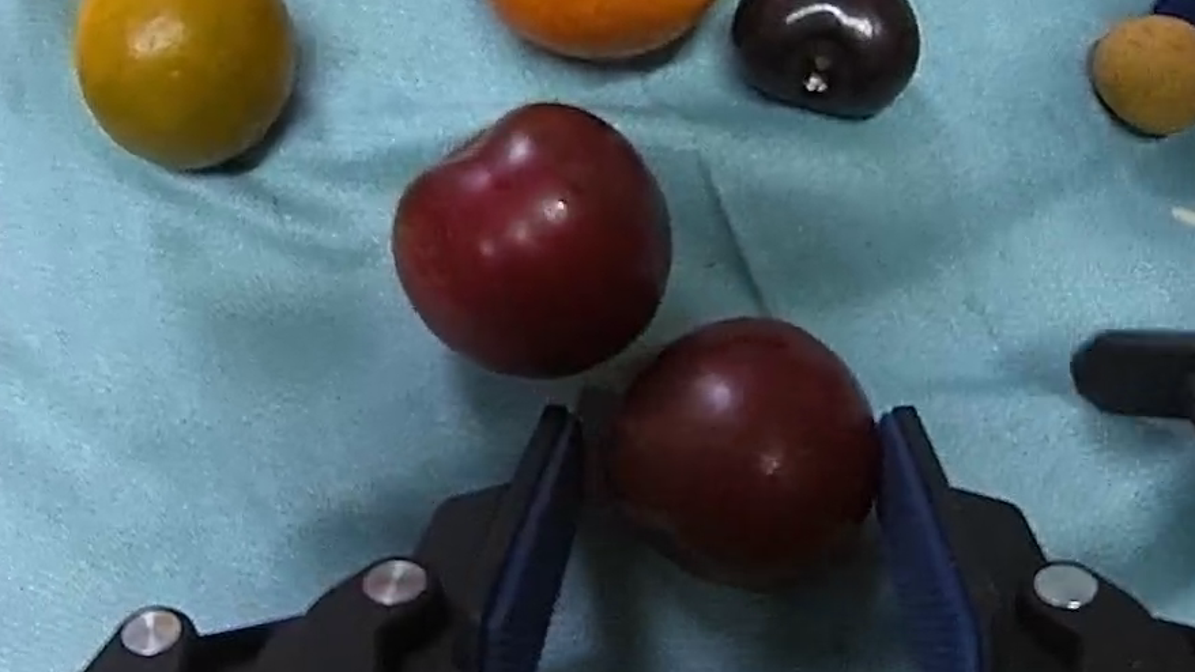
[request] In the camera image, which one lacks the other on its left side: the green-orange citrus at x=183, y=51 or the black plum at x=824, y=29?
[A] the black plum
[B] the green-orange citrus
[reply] B
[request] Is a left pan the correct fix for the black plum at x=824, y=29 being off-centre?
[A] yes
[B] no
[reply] B
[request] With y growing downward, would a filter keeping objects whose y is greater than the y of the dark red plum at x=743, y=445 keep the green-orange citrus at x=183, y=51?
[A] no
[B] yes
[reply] A
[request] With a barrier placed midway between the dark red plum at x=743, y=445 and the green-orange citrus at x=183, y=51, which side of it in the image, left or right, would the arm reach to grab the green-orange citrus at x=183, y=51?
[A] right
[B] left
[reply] B
